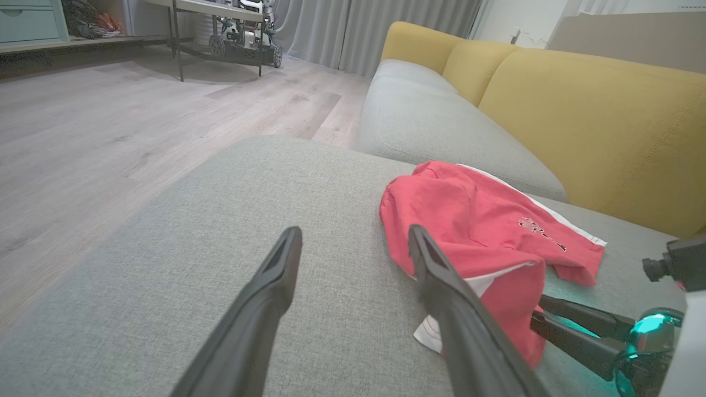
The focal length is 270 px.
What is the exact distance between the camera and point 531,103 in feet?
3.407

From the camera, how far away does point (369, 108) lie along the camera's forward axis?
3.400 feet

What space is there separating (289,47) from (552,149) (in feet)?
11.688

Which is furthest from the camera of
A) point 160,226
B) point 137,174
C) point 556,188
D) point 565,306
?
point 137,174

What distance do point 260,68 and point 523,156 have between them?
7.573 ft

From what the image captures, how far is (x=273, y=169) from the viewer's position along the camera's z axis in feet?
1.230

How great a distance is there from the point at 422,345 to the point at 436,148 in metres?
0.559

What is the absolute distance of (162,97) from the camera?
1.449 meters

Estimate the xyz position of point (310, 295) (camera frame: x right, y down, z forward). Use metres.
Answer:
(-0.035, 0.070, 0.221)

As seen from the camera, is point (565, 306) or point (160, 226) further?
point (160, 226)

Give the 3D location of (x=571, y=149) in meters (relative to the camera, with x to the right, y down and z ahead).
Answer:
(0.647, -0.182, 0.776)

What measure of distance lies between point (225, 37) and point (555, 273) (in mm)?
3089

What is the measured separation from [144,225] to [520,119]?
1271mm

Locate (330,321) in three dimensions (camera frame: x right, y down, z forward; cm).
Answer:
(-1.8, 8.6, 20.8)

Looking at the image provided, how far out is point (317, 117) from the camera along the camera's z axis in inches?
68.59

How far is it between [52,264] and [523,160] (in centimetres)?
119.9

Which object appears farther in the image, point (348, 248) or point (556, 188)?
point (556, 188)

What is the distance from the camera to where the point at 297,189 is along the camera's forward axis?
341 mm

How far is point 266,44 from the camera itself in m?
2.607

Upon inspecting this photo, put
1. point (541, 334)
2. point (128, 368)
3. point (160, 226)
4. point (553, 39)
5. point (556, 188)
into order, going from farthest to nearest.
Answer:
point (553, 39) > point (556, 188) > point (160, 226) > point (541, 334) > point (128, 368)

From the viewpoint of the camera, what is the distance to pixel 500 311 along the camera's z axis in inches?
7.41

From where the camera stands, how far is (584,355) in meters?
0.179
